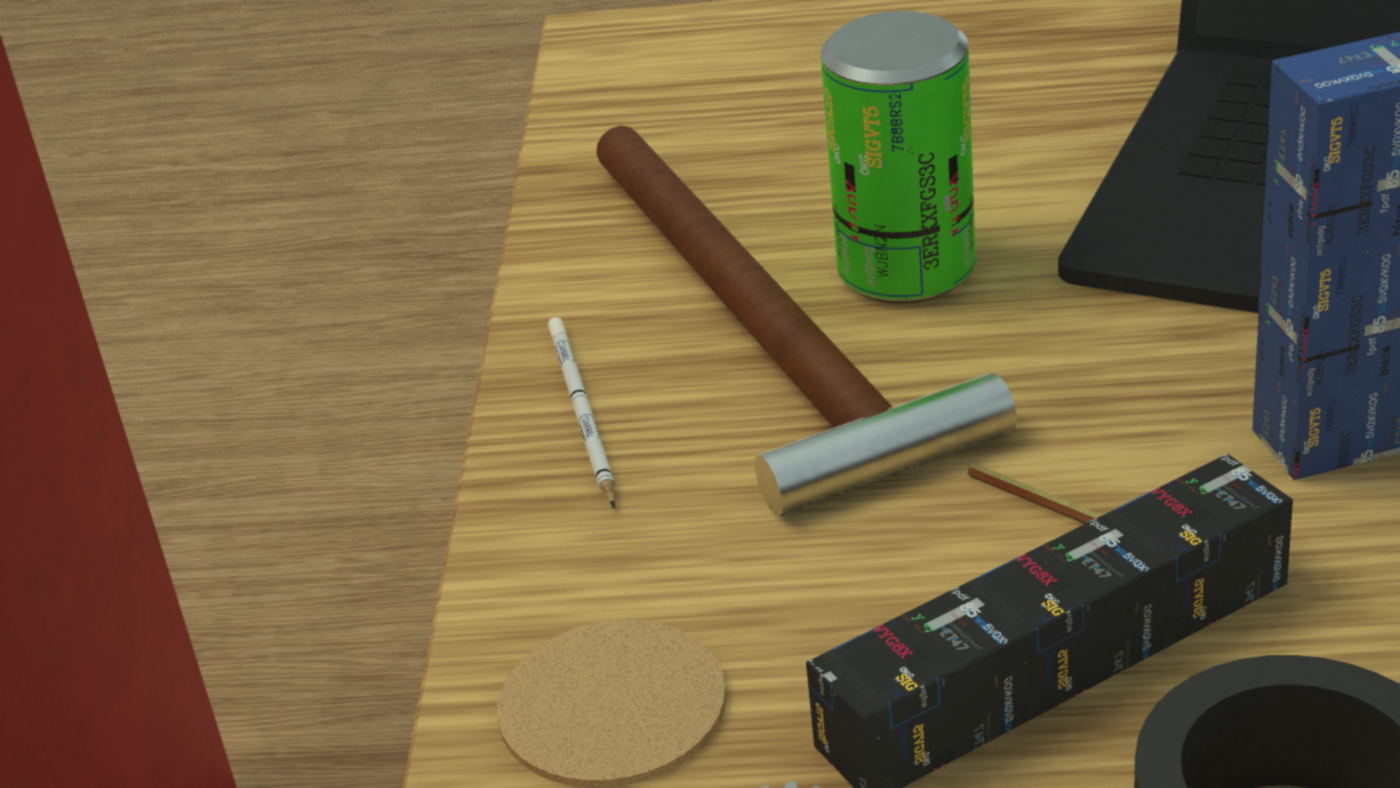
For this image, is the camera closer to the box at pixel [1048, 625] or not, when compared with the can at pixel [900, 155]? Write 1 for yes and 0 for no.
1
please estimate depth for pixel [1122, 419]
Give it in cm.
95.3
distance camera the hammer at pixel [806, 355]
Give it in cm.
97.4
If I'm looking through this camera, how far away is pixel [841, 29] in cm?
100.8
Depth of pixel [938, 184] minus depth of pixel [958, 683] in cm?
22.4
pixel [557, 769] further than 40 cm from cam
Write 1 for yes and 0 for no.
1
